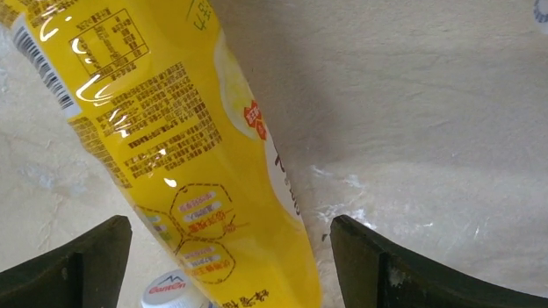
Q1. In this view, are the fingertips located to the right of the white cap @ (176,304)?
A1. Yes

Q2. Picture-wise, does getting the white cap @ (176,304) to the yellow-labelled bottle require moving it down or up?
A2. up

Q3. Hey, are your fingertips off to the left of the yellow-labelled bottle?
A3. No

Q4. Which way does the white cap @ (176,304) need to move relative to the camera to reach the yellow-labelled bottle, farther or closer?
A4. closer

